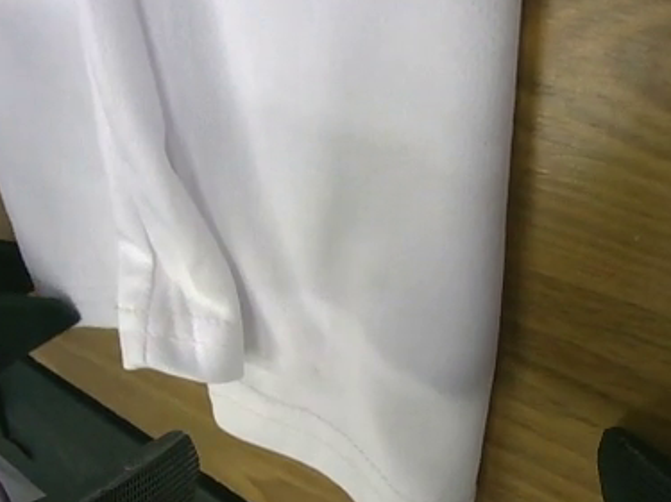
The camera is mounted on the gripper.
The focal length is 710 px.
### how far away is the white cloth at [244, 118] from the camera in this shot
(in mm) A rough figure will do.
~163 mm

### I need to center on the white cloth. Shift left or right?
Left

